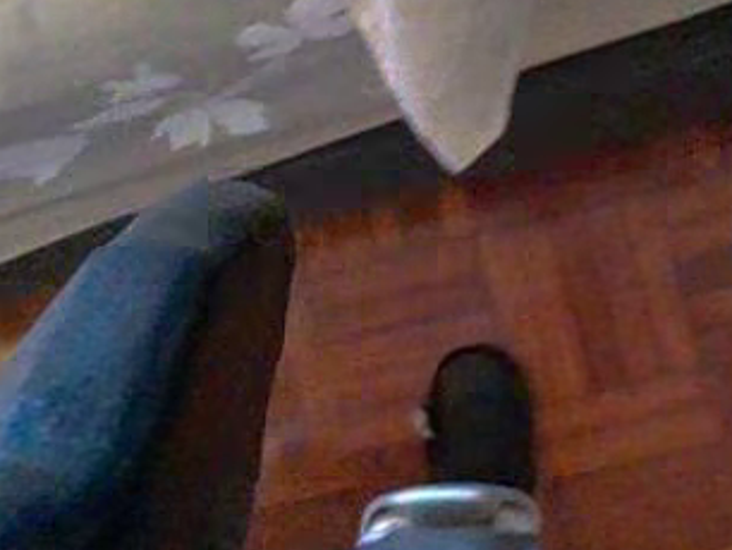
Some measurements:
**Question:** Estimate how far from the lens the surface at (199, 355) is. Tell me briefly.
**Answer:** 7.2 cm, roughly.

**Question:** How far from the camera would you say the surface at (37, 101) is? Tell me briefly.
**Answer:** It's 33.7 cm away.

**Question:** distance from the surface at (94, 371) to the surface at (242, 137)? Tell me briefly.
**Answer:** It's about 35.2 cm.

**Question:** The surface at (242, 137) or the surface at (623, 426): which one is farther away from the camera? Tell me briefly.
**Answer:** The surface at (623, 426) is further away.

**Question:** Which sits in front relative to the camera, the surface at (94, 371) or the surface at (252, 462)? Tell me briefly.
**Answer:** The surface at (94, 371), it seems.

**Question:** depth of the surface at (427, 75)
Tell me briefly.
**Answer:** The depth is 21.9 cm.

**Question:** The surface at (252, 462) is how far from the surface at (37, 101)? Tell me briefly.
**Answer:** About 27.4 cm.

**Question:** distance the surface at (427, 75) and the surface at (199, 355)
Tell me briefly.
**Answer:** It's about 15.7 cm.

